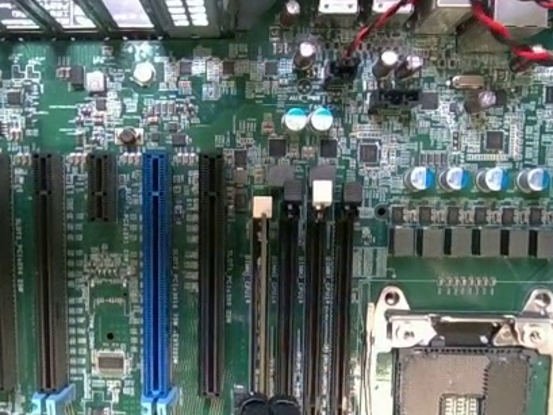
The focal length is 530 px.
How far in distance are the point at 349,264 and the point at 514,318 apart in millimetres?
64

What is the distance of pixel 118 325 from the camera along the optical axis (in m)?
0.20

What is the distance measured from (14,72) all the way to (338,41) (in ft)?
0.40

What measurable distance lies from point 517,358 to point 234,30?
160 millimetres

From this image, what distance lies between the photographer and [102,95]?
19.7 cm

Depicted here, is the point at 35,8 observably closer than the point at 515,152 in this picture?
Yes

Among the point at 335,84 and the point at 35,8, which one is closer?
the point at 35,8

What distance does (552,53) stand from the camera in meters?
0.21

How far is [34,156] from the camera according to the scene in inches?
7.27

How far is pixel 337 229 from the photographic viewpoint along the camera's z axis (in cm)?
19.7

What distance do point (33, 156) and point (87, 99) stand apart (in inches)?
1.17

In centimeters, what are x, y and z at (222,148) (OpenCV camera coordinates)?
(-2.0, -2.2, 20.0)

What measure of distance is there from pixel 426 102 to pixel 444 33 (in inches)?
0.98

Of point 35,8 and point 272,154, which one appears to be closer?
point 35,8

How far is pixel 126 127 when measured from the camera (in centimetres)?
19.7

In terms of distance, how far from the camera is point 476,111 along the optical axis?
0.654 feet

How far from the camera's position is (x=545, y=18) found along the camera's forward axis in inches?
6.96

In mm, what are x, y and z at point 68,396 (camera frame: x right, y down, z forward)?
(-79, 72, 191)

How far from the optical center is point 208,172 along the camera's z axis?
7.51 inches

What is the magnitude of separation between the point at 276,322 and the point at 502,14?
125 millimetres

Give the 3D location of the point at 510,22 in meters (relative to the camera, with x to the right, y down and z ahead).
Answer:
(0.071, -0.056, 0.176)
